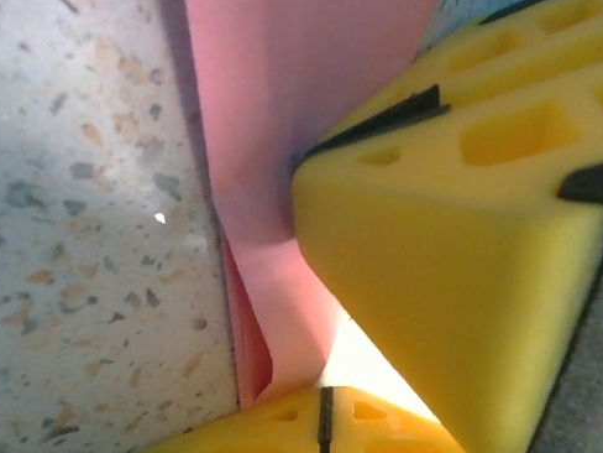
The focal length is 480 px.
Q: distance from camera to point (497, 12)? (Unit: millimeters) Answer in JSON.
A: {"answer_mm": 79}
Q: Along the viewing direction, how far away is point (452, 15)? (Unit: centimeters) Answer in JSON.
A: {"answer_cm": 8.1}
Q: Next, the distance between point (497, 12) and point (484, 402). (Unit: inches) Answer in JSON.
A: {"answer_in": 2.5}
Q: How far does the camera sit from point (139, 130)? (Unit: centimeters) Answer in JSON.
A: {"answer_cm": 5.3}
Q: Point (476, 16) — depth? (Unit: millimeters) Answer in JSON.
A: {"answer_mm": 85}
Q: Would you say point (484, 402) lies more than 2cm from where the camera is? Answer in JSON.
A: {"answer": true}
